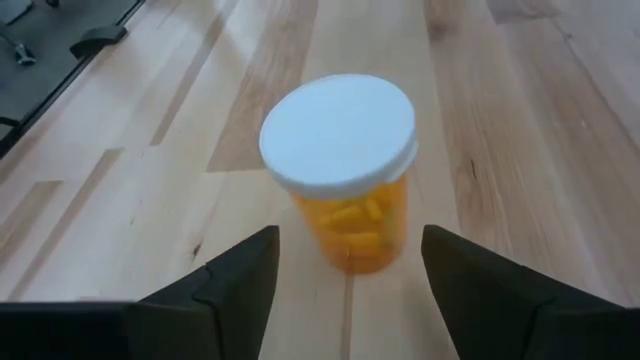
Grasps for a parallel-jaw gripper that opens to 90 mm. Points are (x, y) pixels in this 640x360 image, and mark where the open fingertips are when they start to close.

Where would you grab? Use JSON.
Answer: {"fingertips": [[258, 207], [443, 163]]}

